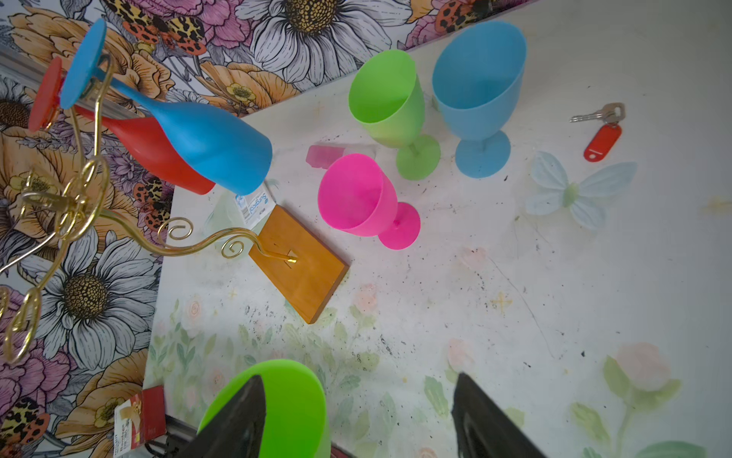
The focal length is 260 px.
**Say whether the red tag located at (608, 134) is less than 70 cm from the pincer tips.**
Yes.

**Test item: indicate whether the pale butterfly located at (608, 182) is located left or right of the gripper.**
Hmm, right.

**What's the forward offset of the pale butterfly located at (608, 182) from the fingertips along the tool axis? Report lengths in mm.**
It's 250 mm.

